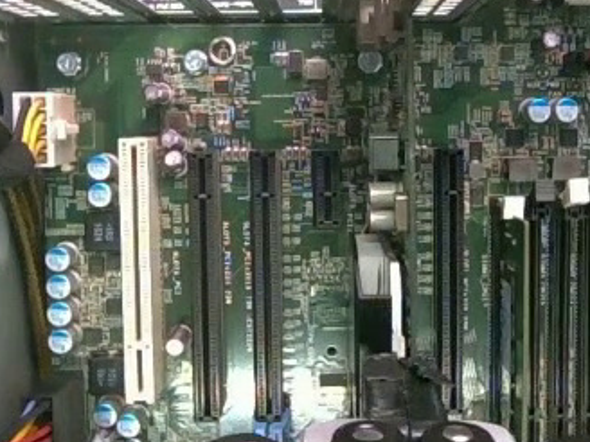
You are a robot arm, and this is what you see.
Input: Which is further off, the surface at <27, 6> or the surface at <72, 202>?
Output: That's the surface at <72, 202>.
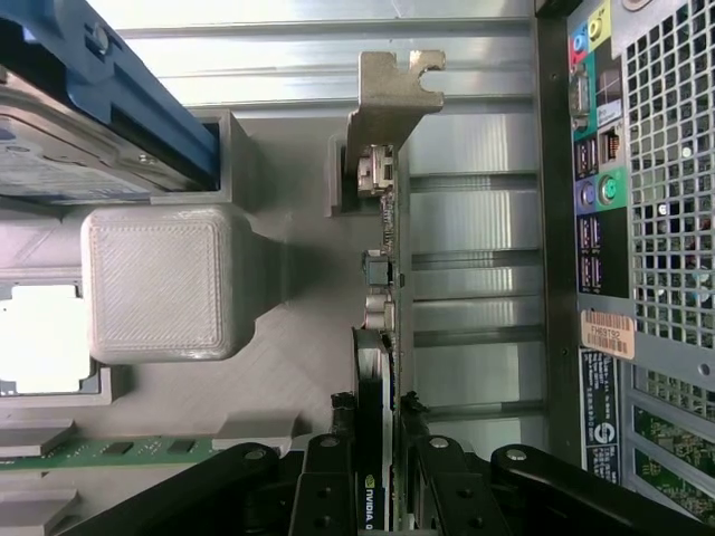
Input: Which is further off, the card at <387, 290> or the surface at <240, 470>?
Output: That's the card at <387, 290>.
